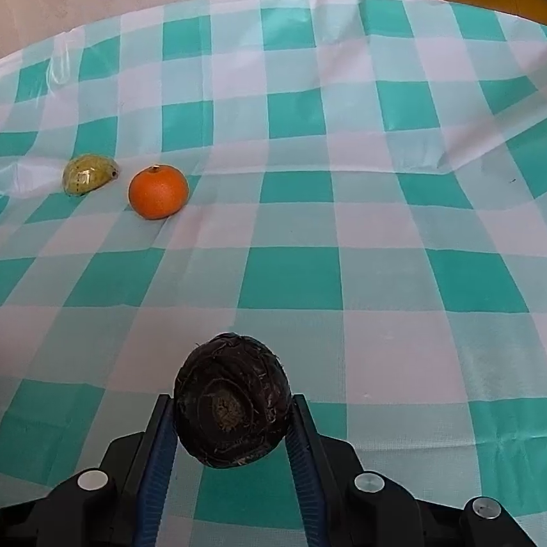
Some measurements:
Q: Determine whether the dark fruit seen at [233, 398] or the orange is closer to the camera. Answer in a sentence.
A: For the dark fruit seen at [233, 398] versus the orange, closer to the camera is the dark fruit.
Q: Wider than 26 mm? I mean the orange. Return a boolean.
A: True
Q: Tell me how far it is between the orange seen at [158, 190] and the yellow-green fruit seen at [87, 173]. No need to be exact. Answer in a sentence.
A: The segment joining the orange seen at [158, 190] and the yellow-green fruit seen at [87, 173] has a length of 123 mm.
